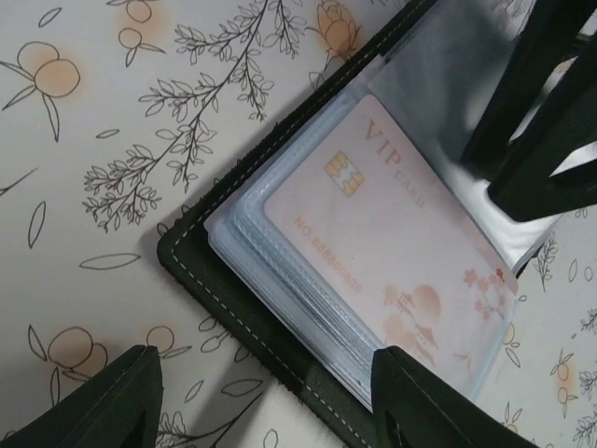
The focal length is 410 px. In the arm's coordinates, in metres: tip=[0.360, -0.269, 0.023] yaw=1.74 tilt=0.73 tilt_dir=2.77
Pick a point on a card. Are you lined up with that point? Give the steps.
Card: at (364, 210)
Going straight down, the gripper lands at: (244, 359)
Offset right in the image ≈ 0.032 m
Offset up in the image ≈ 0.040 m
Image right, in the arm's axes = (cos(yaw), sin(yaw)) = (cos(1.74), sin(1.74)) = (-0.168, 0.986)
Image up, in the arm's axes = (-sin(yaw), cos(yaw)) = (-0.986, -0.168)
Move = offset right × image right + offset up × image up = 0.032 × (-0.168, 0.986) + 0.040 × (-0.986, -0.168) = (-0.045, 0.025) m
New position = tip + move = (0.360, -0.269) + (-0.045, 0.025) = (0.315, -0.244) m
Distance to move = √((-0.045)² + 0.025²) = 0.051 m
Lined up (within 0.02 m)? 0.051 ≥ 0.02, so no
